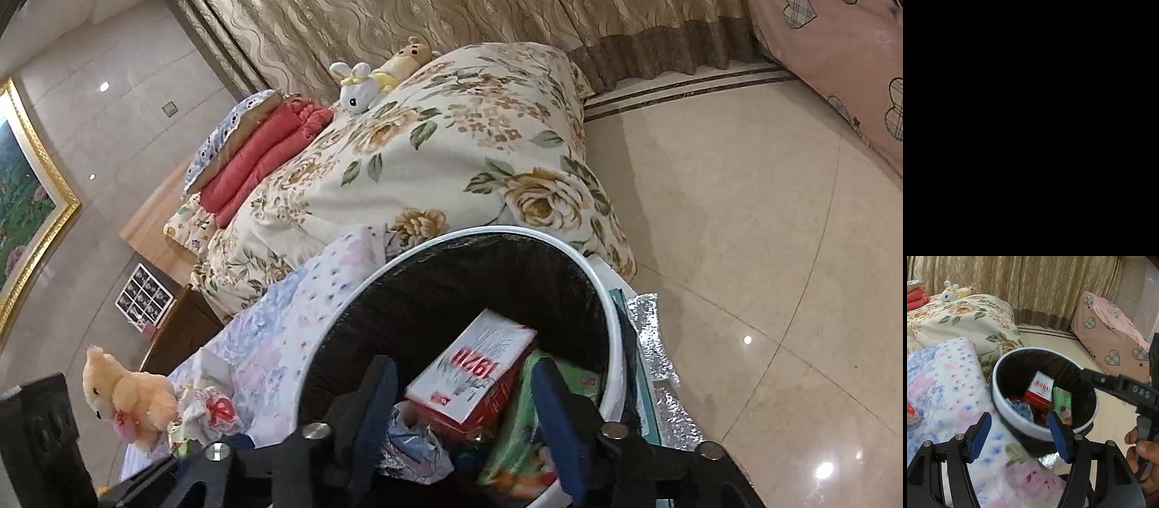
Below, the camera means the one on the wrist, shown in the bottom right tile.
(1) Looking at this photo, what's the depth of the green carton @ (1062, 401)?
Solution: About 25.3 cm
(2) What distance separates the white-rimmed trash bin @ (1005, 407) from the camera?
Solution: About 14.8 cm
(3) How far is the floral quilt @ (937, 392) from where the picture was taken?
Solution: About 16.9 cm
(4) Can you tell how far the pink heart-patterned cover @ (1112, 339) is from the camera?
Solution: About 109.4 cm
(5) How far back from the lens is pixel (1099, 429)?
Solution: About 77.8 cm
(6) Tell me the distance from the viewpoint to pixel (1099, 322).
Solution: About 121.1 cm
